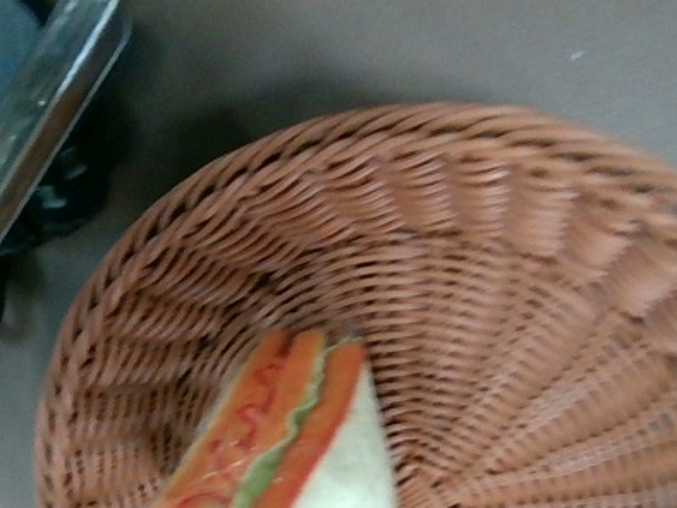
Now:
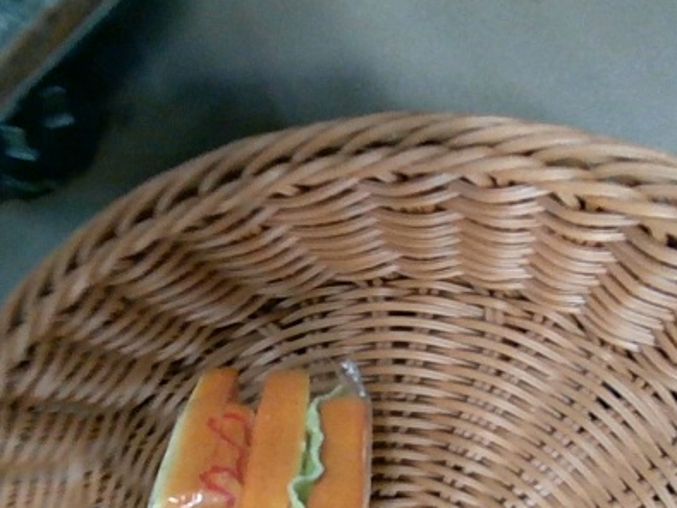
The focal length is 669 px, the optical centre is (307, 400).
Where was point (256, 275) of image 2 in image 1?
[247, 258]
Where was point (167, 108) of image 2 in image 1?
[156, 141]
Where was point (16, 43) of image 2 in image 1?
[38, 133]
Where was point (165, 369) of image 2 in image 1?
[196, 346]
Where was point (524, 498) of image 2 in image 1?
[488, 390]
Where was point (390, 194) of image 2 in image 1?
[327, 179]
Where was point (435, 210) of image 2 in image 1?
[365, 182]
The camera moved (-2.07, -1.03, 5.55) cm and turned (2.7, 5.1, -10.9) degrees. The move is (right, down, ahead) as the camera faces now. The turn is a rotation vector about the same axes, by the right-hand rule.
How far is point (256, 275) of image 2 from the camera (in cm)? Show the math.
Match in image 1: (247, 258)
Lens distortion: small
Without the rotation = (247, 258) rotated by (-2.7, -5.1, 10.9) degrees = (213, 275)
Parallax in x = 213 - 256 = -43 px
Pixels from centre = 213 - 307 = -94 px
Depth = (focal length * move right - pixels from centre * move ahead) / parallax = (669 * (-2.07) - (-94) * 5.55) / (-43) = (-1384.83 - (-521.7)) / (-43) = -863.13 / (-43) = 20.1 cm
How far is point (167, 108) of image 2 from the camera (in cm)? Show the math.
Match in image 1: (156, 141)
Lens distortion: small
Without the rotation = (156, 141) rotated by (-2.7, -5.1, 10.9) degrees = (145, 142)
Parallax in y = 142 - 108 = 34 px
Pixels from centre = 142 - 400 = -258 px
Depth = (focal length * move down - pixels from centre * move ahead) / parallax = (669 * (-1.03) - (-258) * 5.55) / 34 = (-689.07 - (-1431.9)) / 34 = 742.83 / 34 = 21.8 cm
